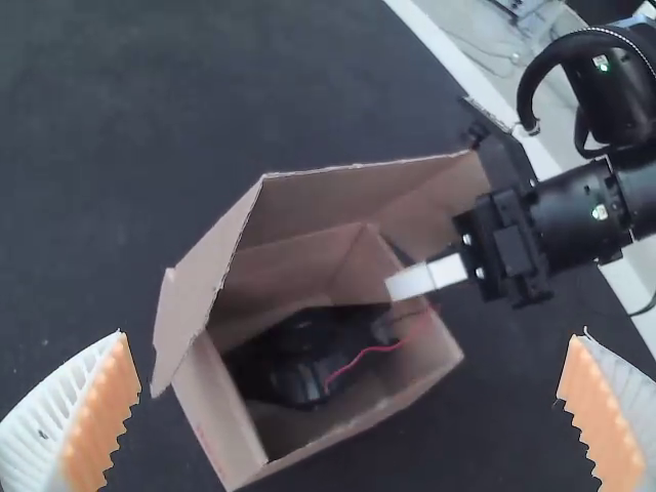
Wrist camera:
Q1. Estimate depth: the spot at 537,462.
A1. around 50.3 cm

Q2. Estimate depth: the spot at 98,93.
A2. around 52.2 cm

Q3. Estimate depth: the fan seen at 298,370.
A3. around 35.7 cm

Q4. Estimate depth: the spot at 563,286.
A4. around 69.9 cm

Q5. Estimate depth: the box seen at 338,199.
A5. around 31.9 cm

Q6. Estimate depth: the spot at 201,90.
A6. around 59.9 cm

